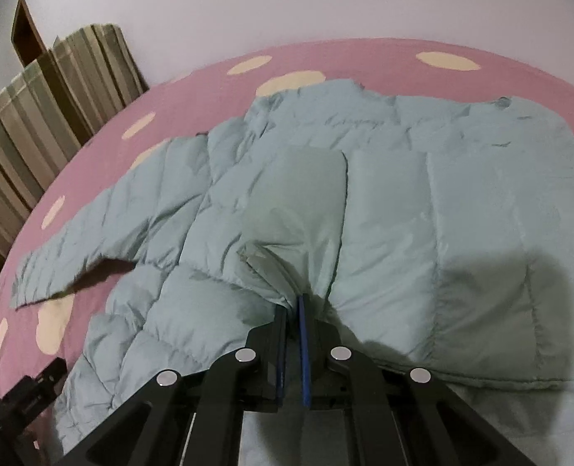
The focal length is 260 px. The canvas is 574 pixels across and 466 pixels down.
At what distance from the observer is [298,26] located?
482mm

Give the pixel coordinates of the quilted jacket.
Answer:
[373, 212]

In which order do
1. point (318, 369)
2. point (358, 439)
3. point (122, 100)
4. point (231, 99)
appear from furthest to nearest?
point (122, 100) → point (231, 99) → point (318, 369) → point (358, 439)

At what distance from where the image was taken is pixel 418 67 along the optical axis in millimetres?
277

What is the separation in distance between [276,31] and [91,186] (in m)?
0.576

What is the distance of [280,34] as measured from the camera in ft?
1.700

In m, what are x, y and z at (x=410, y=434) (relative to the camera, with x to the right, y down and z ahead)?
(0.034, 0.055, 0.047)

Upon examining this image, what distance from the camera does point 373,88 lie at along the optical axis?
26.2 centimetres

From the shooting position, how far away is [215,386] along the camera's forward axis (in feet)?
0.198

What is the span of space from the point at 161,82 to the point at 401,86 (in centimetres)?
97.5

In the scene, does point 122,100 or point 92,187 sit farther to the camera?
point 122,100

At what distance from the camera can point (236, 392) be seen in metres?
0.060

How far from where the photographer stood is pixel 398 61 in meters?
0.300

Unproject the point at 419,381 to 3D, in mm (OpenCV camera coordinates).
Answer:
(40, 44, 59)

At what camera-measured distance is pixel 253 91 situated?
35.3cm

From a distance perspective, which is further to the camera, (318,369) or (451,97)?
(451,97)

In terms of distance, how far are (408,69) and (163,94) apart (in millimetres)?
652

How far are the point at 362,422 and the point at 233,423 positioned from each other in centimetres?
3.2
